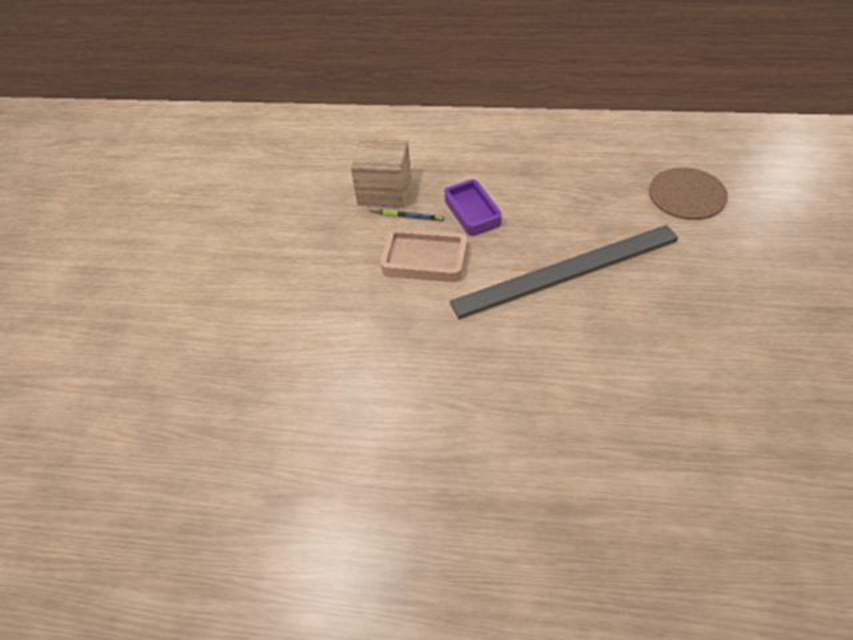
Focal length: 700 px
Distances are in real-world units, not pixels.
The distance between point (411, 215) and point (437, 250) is 6.7 cm.
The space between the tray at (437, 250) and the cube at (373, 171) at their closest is 5.1 cm.
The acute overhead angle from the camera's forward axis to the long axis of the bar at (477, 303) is 72°.
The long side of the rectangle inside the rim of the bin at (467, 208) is 6.5 cm.
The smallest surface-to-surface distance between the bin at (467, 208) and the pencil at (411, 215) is 1.3 cm.
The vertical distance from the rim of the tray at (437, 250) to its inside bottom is 0.9 cm.
